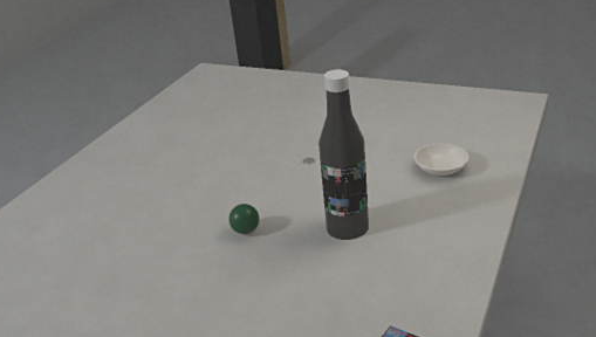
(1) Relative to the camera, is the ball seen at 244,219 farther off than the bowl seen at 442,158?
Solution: No
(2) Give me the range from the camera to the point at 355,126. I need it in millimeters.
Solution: ~882 millimetres
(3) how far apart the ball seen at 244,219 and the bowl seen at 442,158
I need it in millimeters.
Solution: ~348 millimetres
